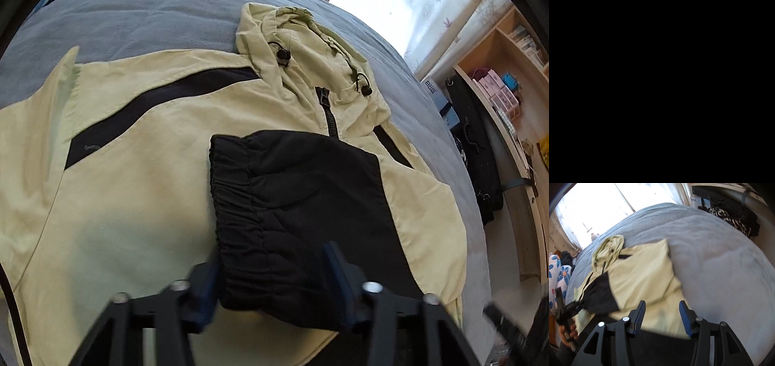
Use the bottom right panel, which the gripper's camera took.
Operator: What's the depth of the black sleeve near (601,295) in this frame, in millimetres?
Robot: roughly 255 mm
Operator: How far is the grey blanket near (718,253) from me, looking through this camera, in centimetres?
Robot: roughly 21.7 cm
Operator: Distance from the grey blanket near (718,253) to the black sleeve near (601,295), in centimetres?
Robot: roughly 42.1 cm
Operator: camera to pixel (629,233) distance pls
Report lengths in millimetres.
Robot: roughly 463 mm
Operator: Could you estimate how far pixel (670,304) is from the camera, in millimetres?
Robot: roughly 179 mm
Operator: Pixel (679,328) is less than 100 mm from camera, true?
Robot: no
